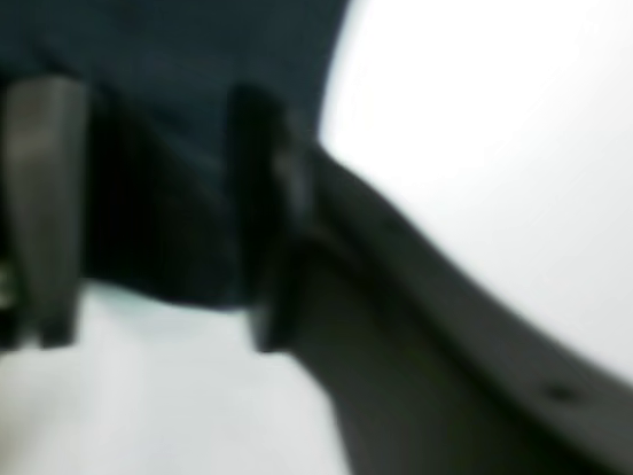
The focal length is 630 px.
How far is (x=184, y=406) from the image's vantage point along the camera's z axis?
15.7 cm

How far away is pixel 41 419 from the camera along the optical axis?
14.1cm

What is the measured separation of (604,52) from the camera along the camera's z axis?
18.9cm

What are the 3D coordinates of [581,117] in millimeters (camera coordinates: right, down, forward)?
(69, -33, 190)

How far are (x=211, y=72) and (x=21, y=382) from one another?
0.082m

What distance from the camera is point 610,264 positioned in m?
0.205

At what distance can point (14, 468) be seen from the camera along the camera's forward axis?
0.141 metres

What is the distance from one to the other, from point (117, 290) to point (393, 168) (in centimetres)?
7.6

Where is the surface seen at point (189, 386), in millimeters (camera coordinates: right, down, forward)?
(-32, 37, 156)

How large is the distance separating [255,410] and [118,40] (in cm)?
9.9

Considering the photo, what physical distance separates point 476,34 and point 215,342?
0.102 meters

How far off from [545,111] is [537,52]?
0.016 metres

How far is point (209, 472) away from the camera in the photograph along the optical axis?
0.542ft

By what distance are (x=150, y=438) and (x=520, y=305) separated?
0.107 meters

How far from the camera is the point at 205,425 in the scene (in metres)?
0.161

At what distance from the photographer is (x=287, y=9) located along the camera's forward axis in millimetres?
137

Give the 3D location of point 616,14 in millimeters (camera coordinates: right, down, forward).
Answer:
(78, -61, 188)

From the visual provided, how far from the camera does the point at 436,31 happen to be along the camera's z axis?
165mm
